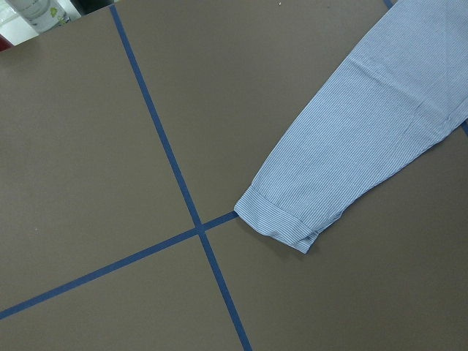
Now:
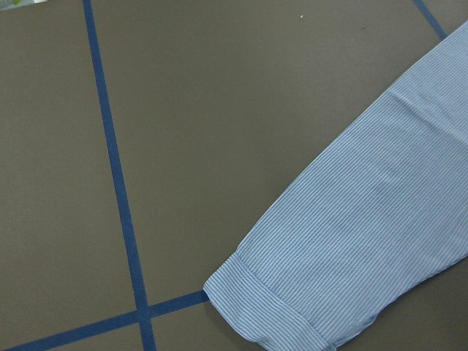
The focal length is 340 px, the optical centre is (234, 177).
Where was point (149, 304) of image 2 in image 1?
[202, 223]
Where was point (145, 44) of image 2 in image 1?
[166, 44]
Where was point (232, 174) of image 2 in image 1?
[242, 134]
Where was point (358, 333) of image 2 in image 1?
[331, 223]
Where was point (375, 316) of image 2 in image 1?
[341, 213]
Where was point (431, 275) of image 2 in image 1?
[376, 184]
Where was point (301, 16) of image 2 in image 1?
[279, 3]
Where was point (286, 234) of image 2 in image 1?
[282, 170]
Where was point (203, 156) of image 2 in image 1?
[221, 124]
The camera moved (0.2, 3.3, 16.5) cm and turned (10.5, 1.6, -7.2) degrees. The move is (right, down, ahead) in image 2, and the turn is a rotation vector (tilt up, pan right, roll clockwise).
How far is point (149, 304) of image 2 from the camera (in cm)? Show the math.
In image 1: (202, 223)
Lens distortion: small
Without the rotation = (202, 223) rotated by (-10.5, -1.6, 7.2) degrees = (181, 284)
Disparity in x = 181 - 149 = 32 px
Pixels from centre = 181 - 234 = -53 px
Depth = (focal length * move right - pixels from centre * move ahead) / disparity = (340 * 0.2 - (-53) * 16.5) / 32 = (68 - (-874.5)) / 32 = 942.5 / 32 = 29.5 cm
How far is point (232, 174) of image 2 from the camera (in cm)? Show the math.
In image 1: (242, 134)
Lens distortion: small
Without the rotation = (242, 134) rotated by (-10.5, -1.6, 7.2) degrees = (234, 197)
Disparity in y = 197 - 174 = 23 px
Pixels from centre = 197 - 177 = 20 px
Depth = (focal length * move down - pixels from centre * move ahead) / disparity = (340 * 3.3 - 20 * 16.5) / 23 = (1122 - 330) / 23 = 792 / 23 = 34.4 cm
